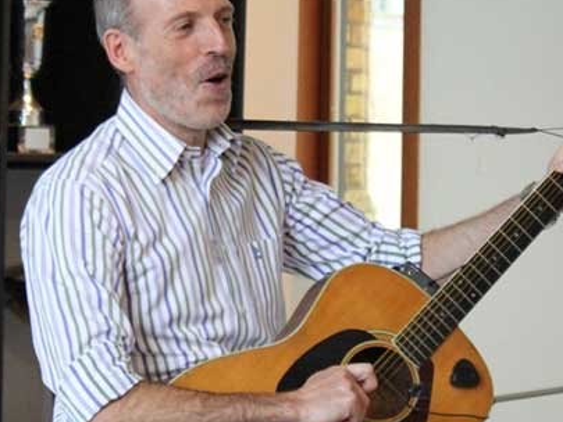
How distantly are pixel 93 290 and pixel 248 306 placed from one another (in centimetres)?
38

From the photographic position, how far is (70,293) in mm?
4164

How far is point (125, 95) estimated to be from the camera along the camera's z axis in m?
4.55

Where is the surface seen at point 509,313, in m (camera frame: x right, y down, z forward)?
(0.65, 0.29, 8.68)

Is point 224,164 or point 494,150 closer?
point 224,164

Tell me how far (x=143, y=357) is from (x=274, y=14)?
4.27 m

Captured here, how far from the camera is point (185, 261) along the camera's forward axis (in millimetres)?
4367

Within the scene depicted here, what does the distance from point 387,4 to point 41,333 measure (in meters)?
4.90

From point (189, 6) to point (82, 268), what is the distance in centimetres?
53

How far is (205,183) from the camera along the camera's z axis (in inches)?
177

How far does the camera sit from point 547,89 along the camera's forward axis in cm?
854

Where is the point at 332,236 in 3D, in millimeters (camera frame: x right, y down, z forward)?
(81, 41, 4821)

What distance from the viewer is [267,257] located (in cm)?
460

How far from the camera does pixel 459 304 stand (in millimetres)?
4651

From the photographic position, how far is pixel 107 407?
13.5 feet

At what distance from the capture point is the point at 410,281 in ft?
15.4

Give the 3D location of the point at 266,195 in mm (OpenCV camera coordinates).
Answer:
(-24, -25, 4703)

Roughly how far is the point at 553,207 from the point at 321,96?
469cm

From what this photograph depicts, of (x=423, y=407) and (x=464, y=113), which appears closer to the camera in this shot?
(x=423, y=407)

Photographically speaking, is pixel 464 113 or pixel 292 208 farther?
pixel 464 113

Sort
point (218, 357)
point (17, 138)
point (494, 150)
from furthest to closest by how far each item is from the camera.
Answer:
point (494, 150), point (17, 138), point (218, 357)

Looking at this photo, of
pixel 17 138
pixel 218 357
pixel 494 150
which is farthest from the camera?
pixel 494 150

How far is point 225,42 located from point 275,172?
330 millimetres
